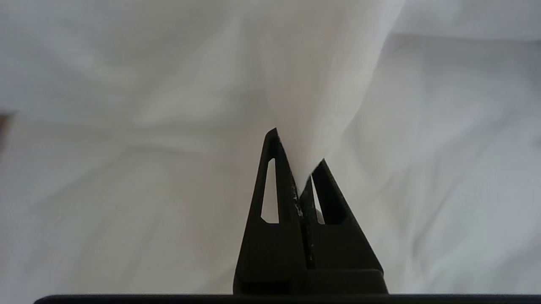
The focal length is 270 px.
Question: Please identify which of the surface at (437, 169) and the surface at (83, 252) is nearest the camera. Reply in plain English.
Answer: Between the surface at (437, 169) and the surface at (83, 252), the one closer to the camera is the surface at (437, 169).

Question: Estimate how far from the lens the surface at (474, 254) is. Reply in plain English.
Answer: The surface at (474, 254) sits 14.3 centimetres from the camera.

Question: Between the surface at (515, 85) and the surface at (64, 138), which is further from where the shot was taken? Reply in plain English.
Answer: Ranking the surface at (64, 138) and the surface at (515, 85) by depth, the farther comes out as the surface at (64, 138).

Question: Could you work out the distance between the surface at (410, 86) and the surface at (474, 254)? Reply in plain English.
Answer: The real-world distance between the surface at (410, 86) and the surface at (474, 254) is approximately 10.0 centimetres.

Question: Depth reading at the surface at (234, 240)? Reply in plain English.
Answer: The estimated depth of the surface at (234, 240) from the camera is 16.3 centimetres.

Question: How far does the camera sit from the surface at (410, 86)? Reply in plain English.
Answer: By my estimate, the surface at (410, 86) is 16.4 centimetres from the camera.

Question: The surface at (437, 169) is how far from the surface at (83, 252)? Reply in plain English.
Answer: The surface at (437, 169) lies at a distance from the surface at (83, 252) of about 22.2 centimetres.

